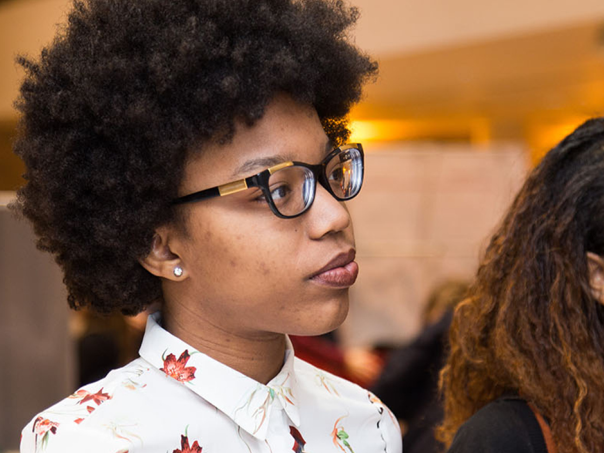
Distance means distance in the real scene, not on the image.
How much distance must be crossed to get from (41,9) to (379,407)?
29.6 feet

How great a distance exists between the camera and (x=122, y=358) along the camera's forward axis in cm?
592

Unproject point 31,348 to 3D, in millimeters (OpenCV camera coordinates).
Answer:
(-1009, 455, 3775)

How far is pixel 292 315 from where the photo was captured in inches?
49.2

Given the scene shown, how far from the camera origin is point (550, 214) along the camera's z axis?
5.69 feet

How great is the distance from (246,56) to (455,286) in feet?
9.81

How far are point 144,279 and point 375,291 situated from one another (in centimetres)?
433

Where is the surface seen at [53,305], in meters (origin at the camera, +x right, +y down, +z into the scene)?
(-0.93, 0.30, 3.78)

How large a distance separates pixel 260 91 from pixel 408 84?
709cm

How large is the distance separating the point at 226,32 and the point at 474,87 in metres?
7.25

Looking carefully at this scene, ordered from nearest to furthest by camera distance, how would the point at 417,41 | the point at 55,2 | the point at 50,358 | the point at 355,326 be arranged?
the point at 50,358
the point at 355,326
the point at 417,41
the point at 55,2

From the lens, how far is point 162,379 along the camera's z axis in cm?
127

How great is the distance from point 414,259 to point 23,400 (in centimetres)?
261

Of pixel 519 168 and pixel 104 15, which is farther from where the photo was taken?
pixel 519 168

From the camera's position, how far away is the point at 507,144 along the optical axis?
10.1 meters

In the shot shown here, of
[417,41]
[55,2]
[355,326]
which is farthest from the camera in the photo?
[55,2]

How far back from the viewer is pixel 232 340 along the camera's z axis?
1.31 meters

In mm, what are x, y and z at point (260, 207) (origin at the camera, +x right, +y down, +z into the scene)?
(-51, -24, 1232)

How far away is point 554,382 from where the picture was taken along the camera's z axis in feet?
5.42

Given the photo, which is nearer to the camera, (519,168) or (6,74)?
(519,168)

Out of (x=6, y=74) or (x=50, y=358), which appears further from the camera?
(x=6, y=74)

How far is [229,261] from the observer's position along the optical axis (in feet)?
4.07

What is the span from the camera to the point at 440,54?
675 centimetres
